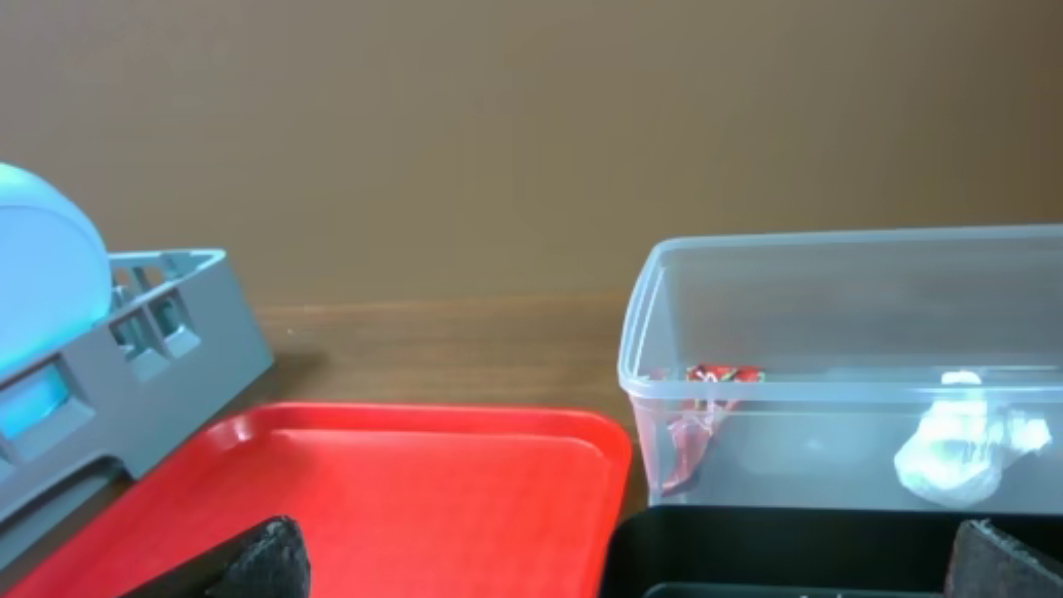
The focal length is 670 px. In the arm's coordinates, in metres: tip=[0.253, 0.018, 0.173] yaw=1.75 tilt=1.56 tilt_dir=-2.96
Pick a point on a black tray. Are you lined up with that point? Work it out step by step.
Black tray: at (712, 566)
Going straight down, the gripper lands: below the image
Gap right in the image ≈ 0.023 m
Gap up in the image ≈ 0.159 m
Image right, in the arm's axes = (cos(yaw), sin(yaw)) = (cos(1.75), sin(1.75)) = (-0.178, 0.984)
Image up, in the arm's axes = (-sin(yaw), cos(yaw)) = (-0.984, -0.178)
Move = gap right · image right + gap up · image up = 0.023 · (-0.178, 0.984) + 0.159 · (-0.984, -0.178) = (-0.161, -0.006) m
Goal = tip + move = (0.253, 0.018) + (-0.161, -0.006) = (0.092, 0.012) m
Distance to move = √((-0.161)² + (-0.006)²) = 0.161 m
Lined up (within 0.02 m)? 0.161 ≥ 0.02, so no
